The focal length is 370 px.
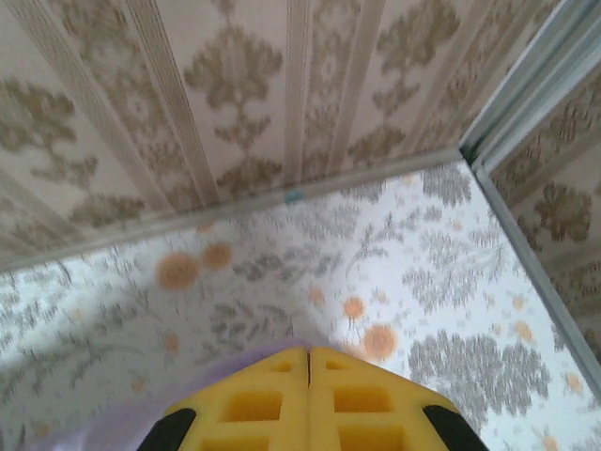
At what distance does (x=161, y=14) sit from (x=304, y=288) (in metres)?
0.249

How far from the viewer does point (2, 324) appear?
32.6cm

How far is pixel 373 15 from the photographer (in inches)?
9.68

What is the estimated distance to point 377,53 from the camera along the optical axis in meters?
0.278

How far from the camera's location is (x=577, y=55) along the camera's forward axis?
31.1 cm

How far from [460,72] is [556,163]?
5.76 inches

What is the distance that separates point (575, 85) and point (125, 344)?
0.472 meters

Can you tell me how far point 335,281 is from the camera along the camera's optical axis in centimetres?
36.0

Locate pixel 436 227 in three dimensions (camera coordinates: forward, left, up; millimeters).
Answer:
(390, -142, -3)

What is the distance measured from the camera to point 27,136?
9.64 inches

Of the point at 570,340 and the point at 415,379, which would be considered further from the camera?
the point at 570,340

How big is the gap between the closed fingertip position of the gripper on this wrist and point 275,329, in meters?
0.254

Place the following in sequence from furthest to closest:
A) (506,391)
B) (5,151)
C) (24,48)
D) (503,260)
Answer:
(503,260) → (506,391) → (5,151) → (24,48)

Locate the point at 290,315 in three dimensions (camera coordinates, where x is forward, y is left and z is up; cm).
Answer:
(34.4, 1.2, -8.4)

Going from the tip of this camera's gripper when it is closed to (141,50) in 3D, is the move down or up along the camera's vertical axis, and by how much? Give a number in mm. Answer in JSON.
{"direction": "up", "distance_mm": 139}

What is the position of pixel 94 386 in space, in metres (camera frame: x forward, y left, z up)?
(0.311, 0.179, -0.138)

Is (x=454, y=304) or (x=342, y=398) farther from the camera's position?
(x=454, y=304)

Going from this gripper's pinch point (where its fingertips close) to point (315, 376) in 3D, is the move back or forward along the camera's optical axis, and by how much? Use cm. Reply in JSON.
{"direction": "back", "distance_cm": 1.9}

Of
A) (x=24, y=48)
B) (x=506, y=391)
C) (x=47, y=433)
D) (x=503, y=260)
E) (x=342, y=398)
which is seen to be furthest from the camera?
(x=503, y=260)

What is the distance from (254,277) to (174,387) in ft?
0.386

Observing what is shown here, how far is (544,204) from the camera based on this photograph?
1.322 feet

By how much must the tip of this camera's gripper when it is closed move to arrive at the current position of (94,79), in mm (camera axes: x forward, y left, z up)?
(130, 130, 125)

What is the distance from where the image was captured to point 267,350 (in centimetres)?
33.1

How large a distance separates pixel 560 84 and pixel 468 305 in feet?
0.739

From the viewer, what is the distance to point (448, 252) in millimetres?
380

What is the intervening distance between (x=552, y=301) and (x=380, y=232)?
0.218 metres

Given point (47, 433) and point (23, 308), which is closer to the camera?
point (47, 433)
